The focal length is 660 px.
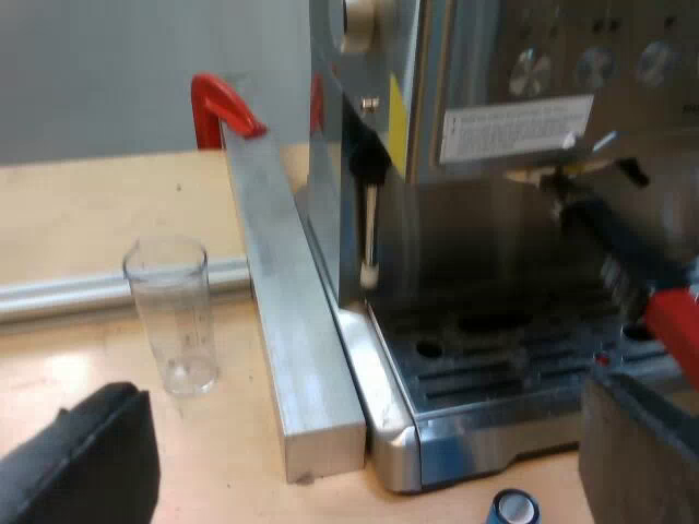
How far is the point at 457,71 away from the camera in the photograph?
0.270 meters

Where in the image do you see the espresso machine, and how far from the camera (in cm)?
[492,131], 29.3 cm

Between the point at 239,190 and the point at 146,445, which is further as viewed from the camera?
the point at 239,190

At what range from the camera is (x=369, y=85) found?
13.57 inches

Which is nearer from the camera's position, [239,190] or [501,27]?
[501,27]

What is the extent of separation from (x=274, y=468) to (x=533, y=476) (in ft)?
0.564

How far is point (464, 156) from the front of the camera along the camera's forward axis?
0.297m

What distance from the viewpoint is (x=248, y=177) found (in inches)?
24.99

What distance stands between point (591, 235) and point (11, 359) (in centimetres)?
43.2

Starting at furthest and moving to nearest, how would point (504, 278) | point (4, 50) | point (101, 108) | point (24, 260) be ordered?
point (101, 108), point (4, 50), point (24, 260), point (504, 278)

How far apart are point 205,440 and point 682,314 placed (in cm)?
31.4

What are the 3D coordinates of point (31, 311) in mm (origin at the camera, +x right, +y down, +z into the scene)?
(-260, 26, 532)

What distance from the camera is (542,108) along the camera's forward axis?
0.292m

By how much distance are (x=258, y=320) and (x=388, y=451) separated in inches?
6.79

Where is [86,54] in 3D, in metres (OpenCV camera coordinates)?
(-0.358, -0.297, 0.881)

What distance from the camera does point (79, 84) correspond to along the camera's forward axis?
2.952ft

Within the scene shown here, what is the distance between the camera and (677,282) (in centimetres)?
29.4

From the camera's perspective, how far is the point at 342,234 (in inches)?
17.76
